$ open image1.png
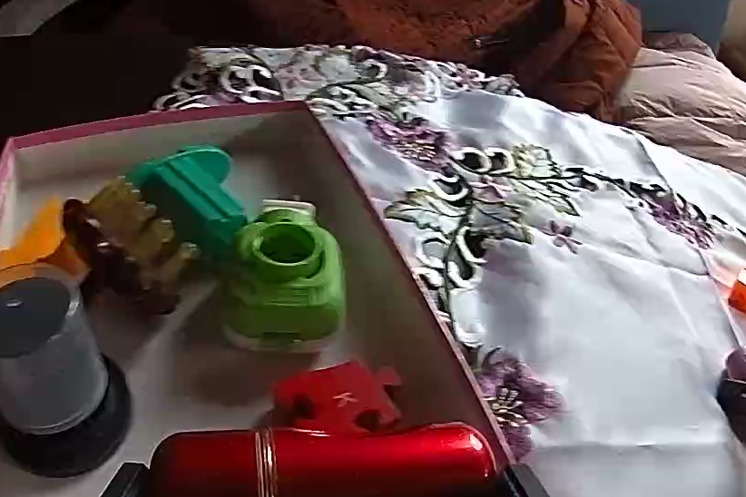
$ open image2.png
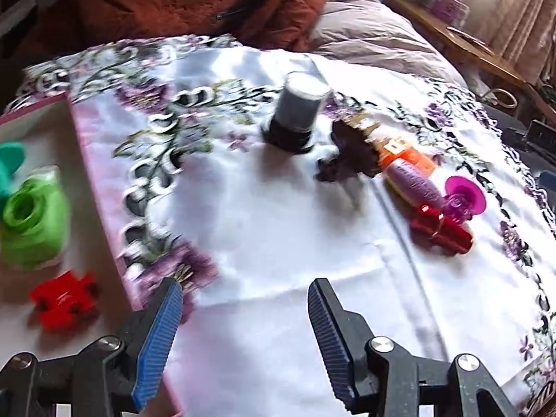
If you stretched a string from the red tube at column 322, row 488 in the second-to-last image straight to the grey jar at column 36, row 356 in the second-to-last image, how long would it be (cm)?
approximately 10 centimetres
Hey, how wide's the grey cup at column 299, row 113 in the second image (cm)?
approximately 4 centimetres
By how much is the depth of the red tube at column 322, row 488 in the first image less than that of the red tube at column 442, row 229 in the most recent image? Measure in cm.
14 centimetres
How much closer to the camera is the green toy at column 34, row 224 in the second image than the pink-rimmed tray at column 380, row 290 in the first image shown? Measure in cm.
9 centimetres
